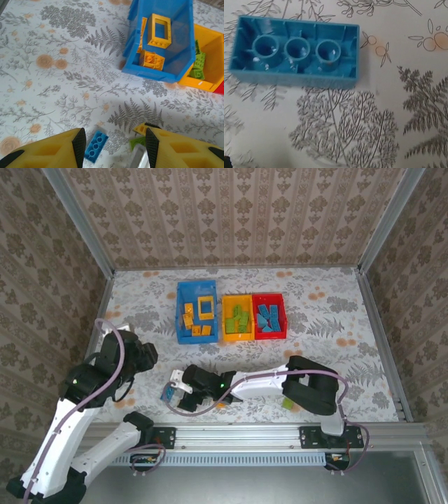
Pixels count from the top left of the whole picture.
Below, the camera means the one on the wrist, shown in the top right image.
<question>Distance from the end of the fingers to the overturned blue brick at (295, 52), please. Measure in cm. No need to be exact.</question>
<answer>About 7cm.</answer>
